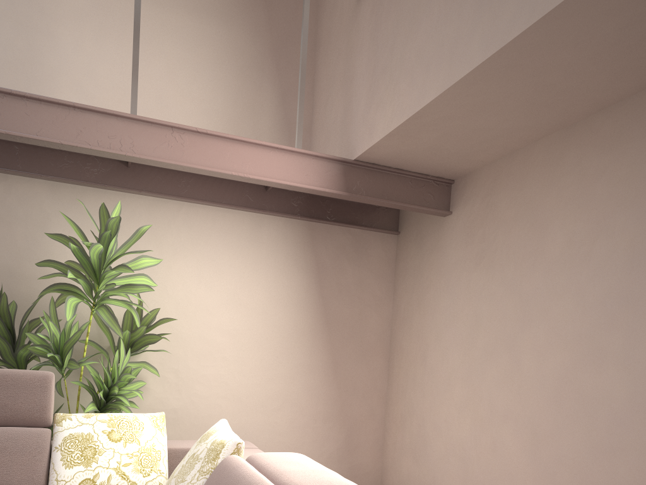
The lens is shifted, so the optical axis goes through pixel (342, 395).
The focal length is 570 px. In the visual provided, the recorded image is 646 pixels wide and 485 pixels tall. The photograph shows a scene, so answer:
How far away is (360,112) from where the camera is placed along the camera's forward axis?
323 centimetres

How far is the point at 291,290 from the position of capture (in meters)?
3.97

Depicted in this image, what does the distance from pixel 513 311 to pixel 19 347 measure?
2587 millimetres

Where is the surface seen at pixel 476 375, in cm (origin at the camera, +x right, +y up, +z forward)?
(77, 11, 327)

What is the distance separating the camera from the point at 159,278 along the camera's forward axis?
12.0 feet

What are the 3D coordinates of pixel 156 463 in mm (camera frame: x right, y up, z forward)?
(-867, -316, 2671)

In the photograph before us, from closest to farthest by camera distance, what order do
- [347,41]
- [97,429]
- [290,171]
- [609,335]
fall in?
[609,335], [97,429], [290,171], [347,41]

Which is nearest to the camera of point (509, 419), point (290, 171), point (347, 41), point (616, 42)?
point (616, 42)

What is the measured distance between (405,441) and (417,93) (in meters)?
2.21

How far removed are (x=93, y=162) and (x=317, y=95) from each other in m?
1.56

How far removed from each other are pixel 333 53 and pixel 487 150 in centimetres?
137

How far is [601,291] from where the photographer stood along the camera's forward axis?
246cm

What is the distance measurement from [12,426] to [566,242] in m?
2.67

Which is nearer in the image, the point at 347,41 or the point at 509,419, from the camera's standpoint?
the point at 509,419

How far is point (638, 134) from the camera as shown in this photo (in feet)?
7.58

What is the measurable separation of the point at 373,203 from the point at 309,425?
1.59 meters

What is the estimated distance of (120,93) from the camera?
3.56 metres

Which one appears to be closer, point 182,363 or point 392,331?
point 182,363

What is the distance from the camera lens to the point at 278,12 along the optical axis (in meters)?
3.88

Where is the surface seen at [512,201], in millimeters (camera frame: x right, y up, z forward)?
(901, 1027, 3026)

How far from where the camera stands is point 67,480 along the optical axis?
2.49 m

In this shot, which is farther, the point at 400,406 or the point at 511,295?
the point at 400,406

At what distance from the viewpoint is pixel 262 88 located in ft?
12.7
